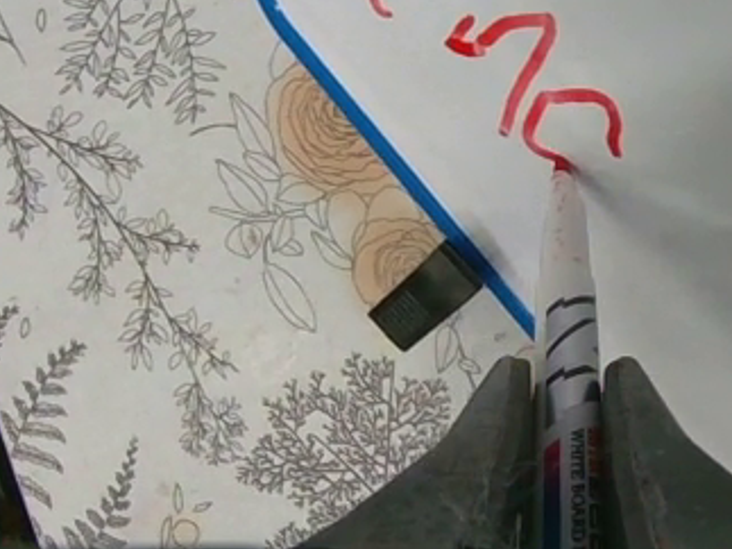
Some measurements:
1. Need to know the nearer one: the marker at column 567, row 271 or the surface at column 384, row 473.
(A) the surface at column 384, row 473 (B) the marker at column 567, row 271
(B)
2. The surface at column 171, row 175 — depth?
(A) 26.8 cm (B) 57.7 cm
(A)
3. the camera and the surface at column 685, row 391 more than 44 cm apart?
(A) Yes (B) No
(B)
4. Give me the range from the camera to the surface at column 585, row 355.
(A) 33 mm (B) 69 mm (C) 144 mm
(C)
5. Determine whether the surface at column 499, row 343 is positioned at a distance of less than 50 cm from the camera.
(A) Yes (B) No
(A)
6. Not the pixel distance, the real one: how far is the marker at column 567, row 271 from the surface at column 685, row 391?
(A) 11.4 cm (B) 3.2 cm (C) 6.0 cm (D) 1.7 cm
(C)
